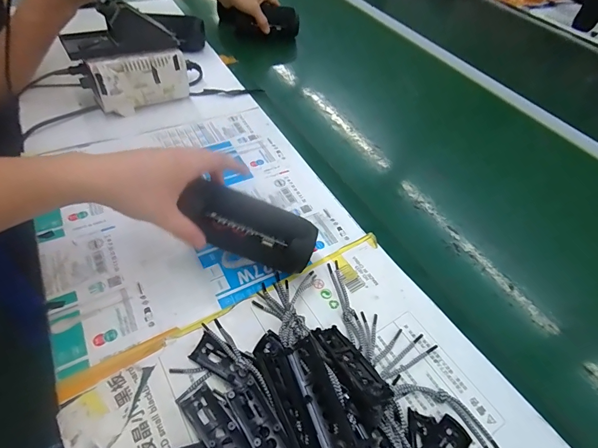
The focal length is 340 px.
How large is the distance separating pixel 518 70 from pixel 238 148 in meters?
1.17

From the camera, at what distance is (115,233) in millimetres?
445

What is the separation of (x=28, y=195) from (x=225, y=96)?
42.5 centimetres

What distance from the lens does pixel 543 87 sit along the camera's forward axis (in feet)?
3.87

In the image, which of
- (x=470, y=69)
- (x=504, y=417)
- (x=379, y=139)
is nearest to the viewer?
(x=504, y=417)

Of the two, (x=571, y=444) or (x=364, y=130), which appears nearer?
(x=571, y=444)

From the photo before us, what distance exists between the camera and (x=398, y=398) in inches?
12.96

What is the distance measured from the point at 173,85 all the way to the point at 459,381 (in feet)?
1.99

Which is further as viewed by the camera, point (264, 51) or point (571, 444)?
point (264, 51)

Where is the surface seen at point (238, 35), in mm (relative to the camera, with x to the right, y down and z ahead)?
(-153, -474, 864)

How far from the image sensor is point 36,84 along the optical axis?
24.41 inches

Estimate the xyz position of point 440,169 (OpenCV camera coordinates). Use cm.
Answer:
(47.8, -18.3, 115.5)

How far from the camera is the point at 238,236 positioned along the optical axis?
365 millimetres

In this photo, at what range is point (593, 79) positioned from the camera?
3.357ft

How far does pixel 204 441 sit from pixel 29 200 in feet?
0.84

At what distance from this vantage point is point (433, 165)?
119.8cm

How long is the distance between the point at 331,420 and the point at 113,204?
27.0cm

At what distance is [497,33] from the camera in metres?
1.21

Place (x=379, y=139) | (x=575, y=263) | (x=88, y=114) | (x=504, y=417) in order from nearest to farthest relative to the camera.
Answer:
(x=504, y=417) < (x=88, y=114) < (x=575, y=263) < (x=379, y=139)

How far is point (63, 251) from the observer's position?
0.42 meters

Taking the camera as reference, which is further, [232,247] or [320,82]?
[320,82]

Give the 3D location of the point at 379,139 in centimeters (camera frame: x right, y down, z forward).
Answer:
(30.6, -32.3, 130.3)

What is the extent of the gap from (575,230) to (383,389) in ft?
2.19
